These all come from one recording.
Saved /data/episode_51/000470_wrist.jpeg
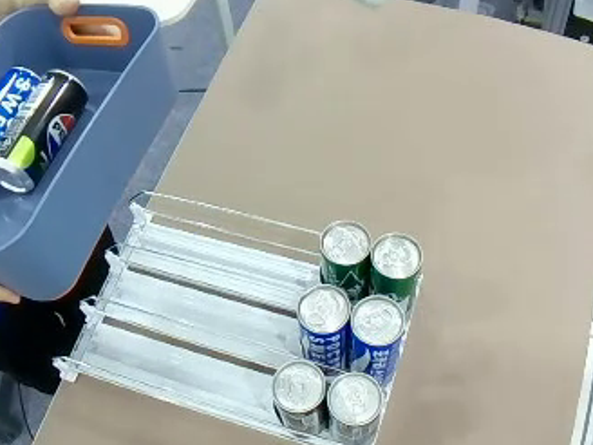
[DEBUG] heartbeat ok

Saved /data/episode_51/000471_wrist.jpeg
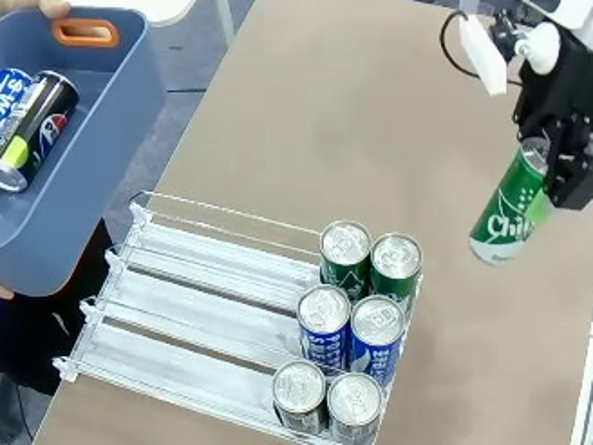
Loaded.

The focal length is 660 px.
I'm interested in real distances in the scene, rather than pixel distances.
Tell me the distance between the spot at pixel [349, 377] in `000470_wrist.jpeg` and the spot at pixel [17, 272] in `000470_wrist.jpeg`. Estimated: 0.313 metres.
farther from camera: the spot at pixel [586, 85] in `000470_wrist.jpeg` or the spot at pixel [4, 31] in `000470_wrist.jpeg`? I think the spot at pixel [586, 85] in `000470_wrist.jpeg`.
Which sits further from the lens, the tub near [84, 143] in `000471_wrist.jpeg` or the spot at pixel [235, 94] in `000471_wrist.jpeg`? My answer is the spot at pixel [235, 94] in `000471_wrist.jpeg`.
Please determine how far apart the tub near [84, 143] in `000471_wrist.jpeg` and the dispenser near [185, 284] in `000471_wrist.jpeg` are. I'd say 0.301 metres.
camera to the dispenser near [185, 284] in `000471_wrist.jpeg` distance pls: Roughly 0.792 metres from the viewpoint.
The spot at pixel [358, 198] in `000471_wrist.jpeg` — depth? Roughly 0.848 metres from the viewpoint.
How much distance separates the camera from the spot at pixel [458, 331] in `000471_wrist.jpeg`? It's 0.746 metres away.
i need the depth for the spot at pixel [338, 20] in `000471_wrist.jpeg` Close to 1.031 metres.
